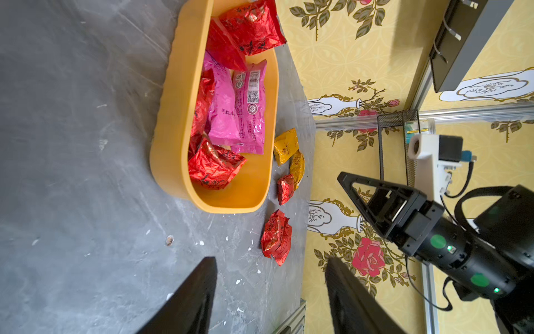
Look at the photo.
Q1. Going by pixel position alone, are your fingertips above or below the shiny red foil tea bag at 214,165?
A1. Below.

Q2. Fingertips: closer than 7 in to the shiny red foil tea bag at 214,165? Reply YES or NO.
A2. YES.

